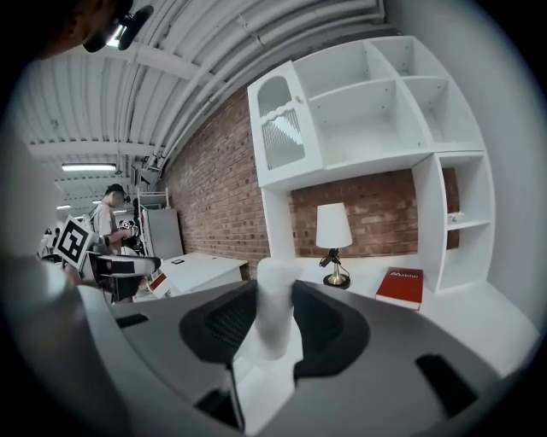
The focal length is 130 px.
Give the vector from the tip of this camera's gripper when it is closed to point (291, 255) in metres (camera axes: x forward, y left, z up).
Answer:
(0.663, -0.105, -0.170)

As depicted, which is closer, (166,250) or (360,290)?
(360,290)

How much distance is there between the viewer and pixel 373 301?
56mm

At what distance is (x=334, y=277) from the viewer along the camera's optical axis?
54.3 cm

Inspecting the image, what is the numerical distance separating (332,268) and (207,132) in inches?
76.87

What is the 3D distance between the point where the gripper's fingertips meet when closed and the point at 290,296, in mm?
24

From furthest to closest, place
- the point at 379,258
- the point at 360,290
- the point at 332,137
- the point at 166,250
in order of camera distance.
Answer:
the point at 166,250 > the point at 332,137 > the point at 379,258 > the point at 360,290

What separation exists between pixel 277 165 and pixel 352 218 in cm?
50.6

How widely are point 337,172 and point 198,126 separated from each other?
6.695 ft

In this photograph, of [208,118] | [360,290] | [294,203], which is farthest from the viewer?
[208,118]

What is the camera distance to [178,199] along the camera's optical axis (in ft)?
6.564

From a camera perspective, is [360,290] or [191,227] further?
[191,227]

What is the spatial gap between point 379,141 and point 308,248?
751 millimetres

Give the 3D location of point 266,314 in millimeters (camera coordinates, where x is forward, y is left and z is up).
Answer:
(94, 8, -80)

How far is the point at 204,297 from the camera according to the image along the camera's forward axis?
0.209ft

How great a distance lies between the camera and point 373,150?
0.518m

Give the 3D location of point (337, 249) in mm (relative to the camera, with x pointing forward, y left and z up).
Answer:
(531, -270, -134)

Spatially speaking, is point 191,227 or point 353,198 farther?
point 191,227

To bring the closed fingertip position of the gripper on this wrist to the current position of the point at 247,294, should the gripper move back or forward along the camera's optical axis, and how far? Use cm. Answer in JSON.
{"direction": "back", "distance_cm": 1.8}

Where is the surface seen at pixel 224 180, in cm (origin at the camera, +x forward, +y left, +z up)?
(121.9, 51.8, 39.1)

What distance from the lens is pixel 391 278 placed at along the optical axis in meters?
0.416

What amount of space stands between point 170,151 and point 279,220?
7.858 feet

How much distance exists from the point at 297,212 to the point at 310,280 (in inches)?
16.75

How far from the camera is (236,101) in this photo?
1.049 metres

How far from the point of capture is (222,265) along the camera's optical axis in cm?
110.0

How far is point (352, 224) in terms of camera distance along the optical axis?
675 mm

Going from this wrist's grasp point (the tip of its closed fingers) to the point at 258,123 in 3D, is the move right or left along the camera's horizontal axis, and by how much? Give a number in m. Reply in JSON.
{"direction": "left", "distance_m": 0.079}
